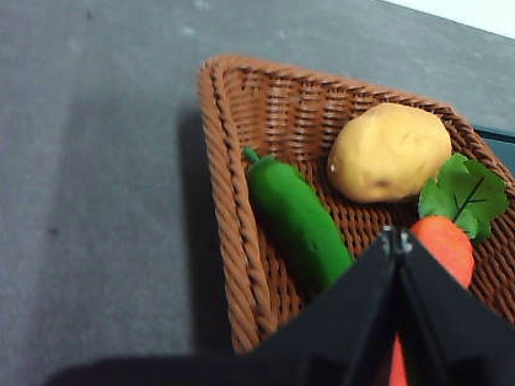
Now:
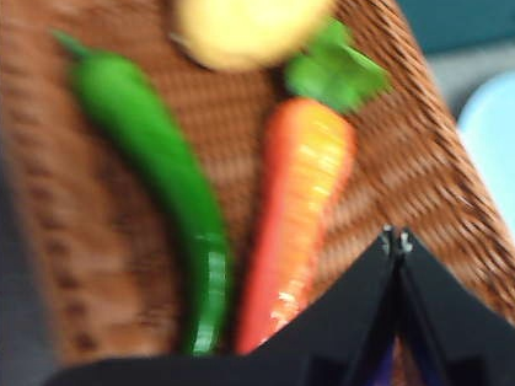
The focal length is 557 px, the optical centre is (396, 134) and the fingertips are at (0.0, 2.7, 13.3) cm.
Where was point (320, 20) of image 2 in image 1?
[444, 161]
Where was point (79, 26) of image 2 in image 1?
[258, 152]
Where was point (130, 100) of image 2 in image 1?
[295, 187]
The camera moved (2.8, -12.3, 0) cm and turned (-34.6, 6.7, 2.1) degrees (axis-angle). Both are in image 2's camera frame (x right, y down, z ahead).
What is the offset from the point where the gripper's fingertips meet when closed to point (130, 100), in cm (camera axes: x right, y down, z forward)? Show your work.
Match in image 1: (295, 187)
Lens distortion: small
Without the rotation = (295, 187) rotated by (34.6, -6.7, -2.1) degrees = (200, -175)
Parallax in y = -175 − 100 = -275 px
Pixels from centre = -175 − 134 = -309 px
Depth = (focal length × move down − pixels from centre × move ahead) ÷ parallax = (557 × (-12.3) − (-309) × 0) ÷ (-275) = (-6851.1 − 0) ÷ (-275) = -6851.1 ÷ (-275) = 24.9 cm
Right of the camera = (x − centre x) × depth ÷ focal length = (130 − 396) × 24.9 ÷ 557 = -11.9 cm
Down from the camera = (y − centre y) × depth ÷ focal length = (100 − 134) × 24.9 ÷ 557 = -1.5 cm
Offset = (right, down, depth) − fingertips = (-11.9, -1.5, 24.9) − (0.0, 2.7, 13.3) = (-11.9, -4.2, 11.6) cm
Is that point where the fingertips would close? no
